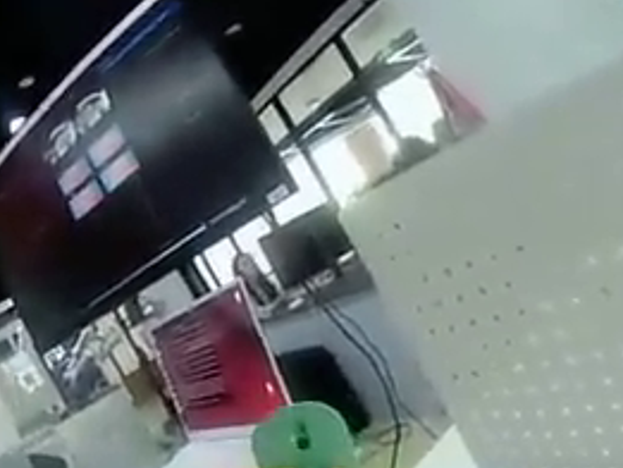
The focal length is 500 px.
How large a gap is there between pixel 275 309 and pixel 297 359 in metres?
0.510

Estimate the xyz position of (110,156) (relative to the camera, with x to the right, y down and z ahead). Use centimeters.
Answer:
(-29.7, -11.6, 70.4)

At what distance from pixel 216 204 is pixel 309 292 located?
2.433m

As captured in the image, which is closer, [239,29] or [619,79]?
[619,79]

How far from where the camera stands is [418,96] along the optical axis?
3.895 meters

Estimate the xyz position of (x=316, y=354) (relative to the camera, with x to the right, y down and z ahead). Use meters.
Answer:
(0.028, 0.664, 2.734)

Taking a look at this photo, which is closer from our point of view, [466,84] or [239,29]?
[466,84]

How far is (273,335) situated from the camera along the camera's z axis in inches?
120.43

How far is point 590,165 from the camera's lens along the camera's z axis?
290 mm

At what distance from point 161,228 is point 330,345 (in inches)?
86.95

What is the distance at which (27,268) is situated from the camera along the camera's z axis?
31.73 inches

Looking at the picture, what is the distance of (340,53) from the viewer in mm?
4265

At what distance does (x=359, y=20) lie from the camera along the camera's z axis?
12.983 ft

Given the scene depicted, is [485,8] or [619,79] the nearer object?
[619,79]

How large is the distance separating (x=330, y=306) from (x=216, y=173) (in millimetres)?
2169

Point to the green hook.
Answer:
[304,438]

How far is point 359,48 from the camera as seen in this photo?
409.7cm

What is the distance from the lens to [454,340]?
1.447ft
